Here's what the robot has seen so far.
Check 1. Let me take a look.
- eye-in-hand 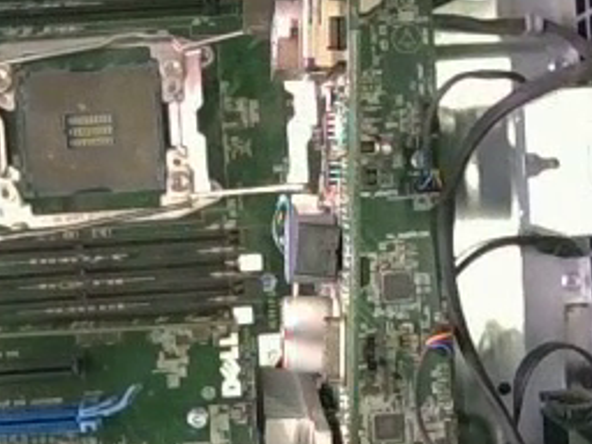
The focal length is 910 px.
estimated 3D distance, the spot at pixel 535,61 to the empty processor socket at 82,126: 19 cm
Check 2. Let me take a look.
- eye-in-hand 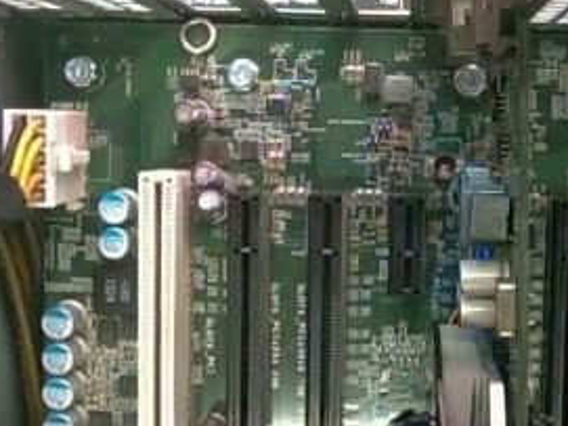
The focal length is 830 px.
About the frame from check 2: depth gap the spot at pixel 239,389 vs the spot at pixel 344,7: 3 cm
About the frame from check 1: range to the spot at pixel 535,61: 39 cm
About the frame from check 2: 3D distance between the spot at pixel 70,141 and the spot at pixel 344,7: 7 cm
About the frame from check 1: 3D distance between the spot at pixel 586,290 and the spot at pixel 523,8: 13 cm
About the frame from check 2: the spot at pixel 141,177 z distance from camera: 21 cm
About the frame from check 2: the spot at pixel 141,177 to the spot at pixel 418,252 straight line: 7 cm
